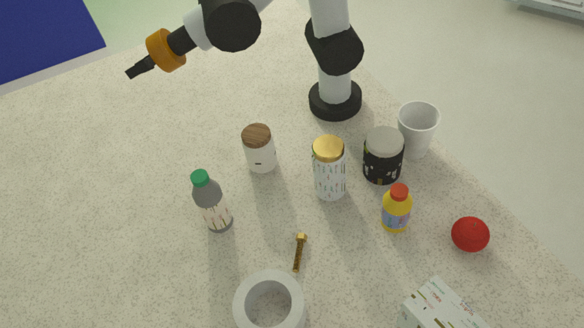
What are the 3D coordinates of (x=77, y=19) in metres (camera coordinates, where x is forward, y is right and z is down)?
(2.176, -1.107, -0.746)

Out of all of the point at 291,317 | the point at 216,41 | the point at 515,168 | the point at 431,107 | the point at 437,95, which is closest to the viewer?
the point at 291,317

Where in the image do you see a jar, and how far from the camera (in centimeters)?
(259, 148), 81.7 centimeters

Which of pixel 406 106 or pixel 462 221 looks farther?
pixel 406 106

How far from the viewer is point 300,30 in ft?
3.874

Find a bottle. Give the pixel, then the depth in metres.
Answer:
[210,202], 0.723 metres

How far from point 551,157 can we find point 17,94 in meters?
1.790

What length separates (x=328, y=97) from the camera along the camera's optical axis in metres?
0.927

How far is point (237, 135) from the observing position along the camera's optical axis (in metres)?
0.958

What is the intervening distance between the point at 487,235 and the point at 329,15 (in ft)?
1.539

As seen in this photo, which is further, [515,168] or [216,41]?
[515,168]

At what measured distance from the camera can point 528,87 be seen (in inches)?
71.90

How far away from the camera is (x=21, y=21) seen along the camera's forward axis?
81.28 inches

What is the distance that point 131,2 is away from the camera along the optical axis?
261.1 centimetres

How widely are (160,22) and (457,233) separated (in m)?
2.232

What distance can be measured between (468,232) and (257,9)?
1.674 ft

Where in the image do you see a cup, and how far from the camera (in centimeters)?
(418, 120), 85.9 centimeters

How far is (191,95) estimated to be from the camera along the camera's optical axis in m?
1.058

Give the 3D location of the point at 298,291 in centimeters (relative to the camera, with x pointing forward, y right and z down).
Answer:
(67.0, 1.0, 20.4)

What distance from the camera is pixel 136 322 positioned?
716 millimetres
